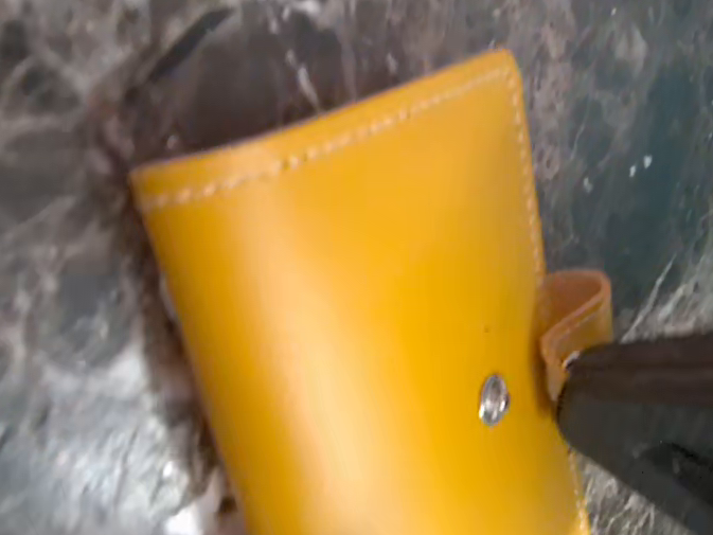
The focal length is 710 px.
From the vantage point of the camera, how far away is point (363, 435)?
0.105 metres

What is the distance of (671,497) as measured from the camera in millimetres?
127

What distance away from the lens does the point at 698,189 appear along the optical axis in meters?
0.210

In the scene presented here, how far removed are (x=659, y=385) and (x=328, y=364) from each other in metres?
0.059

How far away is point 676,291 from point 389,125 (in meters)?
0.135

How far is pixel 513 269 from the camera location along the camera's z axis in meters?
0.127

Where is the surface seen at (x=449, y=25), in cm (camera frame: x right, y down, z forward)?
(1.9, -4.2, 14.1)

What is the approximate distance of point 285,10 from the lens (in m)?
0.119

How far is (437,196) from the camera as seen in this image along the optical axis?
113mm

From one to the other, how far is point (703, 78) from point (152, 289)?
0.175 metres

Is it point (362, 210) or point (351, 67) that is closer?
point (362, 210)

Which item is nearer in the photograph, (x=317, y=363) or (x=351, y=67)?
(x=317, y=363)

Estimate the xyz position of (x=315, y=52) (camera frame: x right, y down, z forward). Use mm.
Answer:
(-6, -31, 122)

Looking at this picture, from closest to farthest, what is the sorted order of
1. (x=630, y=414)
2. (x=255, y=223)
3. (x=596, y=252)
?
(x=255, y=223)
(x=630, y=414)
(x=596, y=252)

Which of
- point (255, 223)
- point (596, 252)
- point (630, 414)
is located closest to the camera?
point (255, 223)

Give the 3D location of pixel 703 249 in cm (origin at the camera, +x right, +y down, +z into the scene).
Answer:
(10.9, -0.5, 21.4)

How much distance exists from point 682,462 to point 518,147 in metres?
0.063

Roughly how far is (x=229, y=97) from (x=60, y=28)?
2.3 cm

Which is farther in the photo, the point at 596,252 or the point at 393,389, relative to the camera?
the point at 596,252

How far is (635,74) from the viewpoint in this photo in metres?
0.184

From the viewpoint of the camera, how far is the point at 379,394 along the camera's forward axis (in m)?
0.107

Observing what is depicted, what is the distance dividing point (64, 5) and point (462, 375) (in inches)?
2.90

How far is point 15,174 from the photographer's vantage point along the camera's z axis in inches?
3.73
